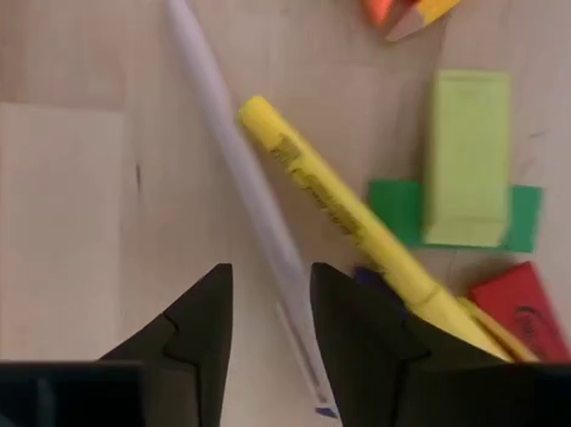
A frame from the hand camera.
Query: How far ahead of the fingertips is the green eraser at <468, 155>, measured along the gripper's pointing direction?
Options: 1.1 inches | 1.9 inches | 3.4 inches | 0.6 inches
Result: 0.6 inches
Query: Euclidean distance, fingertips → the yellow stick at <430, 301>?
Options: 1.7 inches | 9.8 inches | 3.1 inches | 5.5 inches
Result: 1.7 inches
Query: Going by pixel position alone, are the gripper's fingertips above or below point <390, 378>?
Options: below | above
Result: above
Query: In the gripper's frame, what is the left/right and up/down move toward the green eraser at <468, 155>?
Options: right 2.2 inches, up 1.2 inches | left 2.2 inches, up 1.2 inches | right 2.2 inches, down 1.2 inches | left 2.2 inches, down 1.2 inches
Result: right 2.2 inches, up 1.2 inches
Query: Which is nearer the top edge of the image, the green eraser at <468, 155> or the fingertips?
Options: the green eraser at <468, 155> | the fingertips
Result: the green eraser at <468, 155>
